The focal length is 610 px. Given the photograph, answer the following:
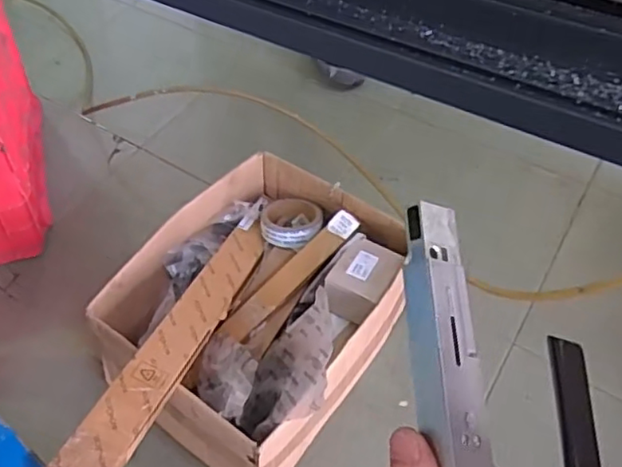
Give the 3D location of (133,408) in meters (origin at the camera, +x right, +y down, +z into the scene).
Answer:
(-0.200, 0.196, 0.681)

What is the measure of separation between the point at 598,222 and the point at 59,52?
49.78 inches

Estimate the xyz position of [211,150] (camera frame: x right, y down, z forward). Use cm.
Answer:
(-23.1, -19.3, 138.6)

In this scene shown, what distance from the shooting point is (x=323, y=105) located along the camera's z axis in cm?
142.2

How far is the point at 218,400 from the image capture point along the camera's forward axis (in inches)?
29.97

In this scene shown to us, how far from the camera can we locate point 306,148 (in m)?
1.423

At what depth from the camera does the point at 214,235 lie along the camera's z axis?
1001 millimetres

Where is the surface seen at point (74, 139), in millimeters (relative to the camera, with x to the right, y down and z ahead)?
(-533, -212, 1315)

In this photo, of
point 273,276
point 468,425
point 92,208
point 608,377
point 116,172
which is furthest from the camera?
point 116,172

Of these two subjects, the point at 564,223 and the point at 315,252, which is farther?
the point at 564,223

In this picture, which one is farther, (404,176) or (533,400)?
(404,176)

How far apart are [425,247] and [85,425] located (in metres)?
0.484

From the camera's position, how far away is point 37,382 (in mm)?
968

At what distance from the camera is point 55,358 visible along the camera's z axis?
0.982 m

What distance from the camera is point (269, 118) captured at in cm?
140.1

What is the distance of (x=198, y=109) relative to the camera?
1350mm

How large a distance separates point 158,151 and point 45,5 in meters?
0.664

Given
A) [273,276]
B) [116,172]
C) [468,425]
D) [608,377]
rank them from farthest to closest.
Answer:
1. [116,172]
2. [608,377]
3. [273,276]
4. [468,425]

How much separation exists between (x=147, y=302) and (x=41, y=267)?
0.300 metres

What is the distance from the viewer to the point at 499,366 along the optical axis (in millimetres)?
1022

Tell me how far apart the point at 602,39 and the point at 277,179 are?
0.897 metres

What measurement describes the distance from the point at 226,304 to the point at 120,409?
0.227m

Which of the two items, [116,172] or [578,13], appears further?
[116,172]
